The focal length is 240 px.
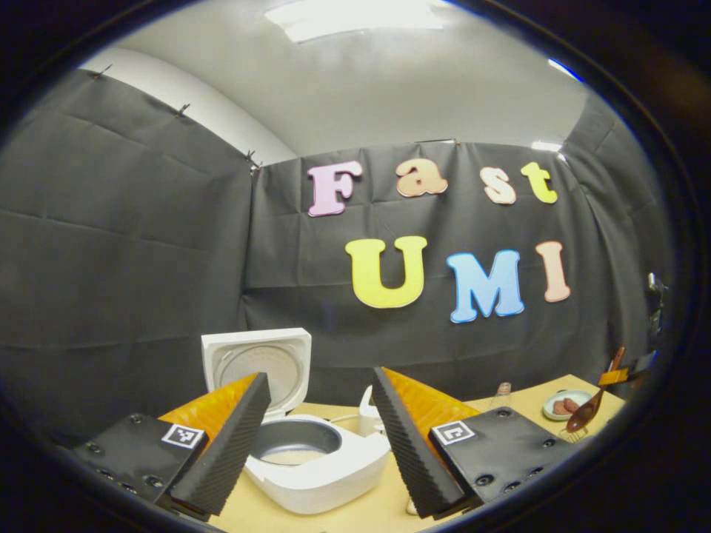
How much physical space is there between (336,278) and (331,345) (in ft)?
1.070

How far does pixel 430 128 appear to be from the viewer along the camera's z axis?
2.493m

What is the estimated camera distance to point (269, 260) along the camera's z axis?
111.0 centimetres

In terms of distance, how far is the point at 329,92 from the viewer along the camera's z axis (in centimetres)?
202.3

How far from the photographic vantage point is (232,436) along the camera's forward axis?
0.223 ft

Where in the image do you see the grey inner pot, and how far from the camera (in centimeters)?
(293, 446), 40.6 centimeters

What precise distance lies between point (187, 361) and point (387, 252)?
3.227 feet

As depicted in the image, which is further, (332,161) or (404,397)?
(332,161)

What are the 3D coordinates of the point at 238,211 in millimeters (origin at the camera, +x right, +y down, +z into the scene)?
(-624, -346, 1137)

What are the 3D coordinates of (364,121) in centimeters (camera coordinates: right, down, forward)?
(19.7, -213.4, 254.9)

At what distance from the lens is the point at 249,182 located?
1.263 meters

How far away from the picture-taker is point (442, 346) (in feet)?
2.843

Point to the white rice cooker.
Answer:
(319, 469)

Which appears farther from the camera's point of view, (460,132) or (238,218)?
(460,132)

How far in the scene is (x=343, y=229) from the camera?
3.558 feet

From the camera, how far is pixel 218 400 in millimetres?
94

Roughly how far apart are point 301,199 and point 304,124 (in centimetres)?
233.8

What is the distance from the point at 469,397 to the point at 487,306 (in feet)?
1.453

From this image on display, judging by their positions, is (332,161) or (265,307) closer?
(265,307)
